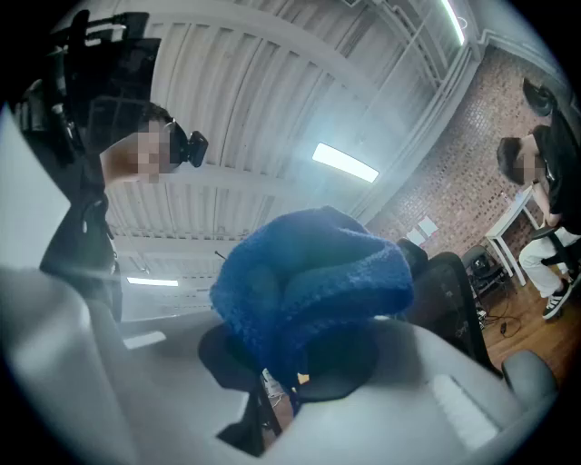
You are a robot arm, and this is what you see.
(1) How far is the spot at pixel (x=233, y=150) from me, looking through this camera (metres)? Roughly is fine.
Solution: 1.50
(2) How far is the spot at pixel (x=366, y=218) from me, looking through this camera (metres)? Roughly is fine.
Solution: 2.72
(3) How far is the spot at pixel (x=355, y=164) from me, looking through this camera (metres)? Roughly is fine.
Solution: 1.49
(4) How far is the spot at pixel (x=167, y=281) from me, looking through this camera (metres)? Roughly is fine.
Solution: 2.34
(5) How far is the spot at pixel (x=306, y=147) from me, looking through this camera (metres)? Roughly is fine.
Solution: 1.74
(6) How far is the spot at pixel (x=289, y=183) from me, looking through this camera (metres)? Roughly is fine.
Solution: 2.04
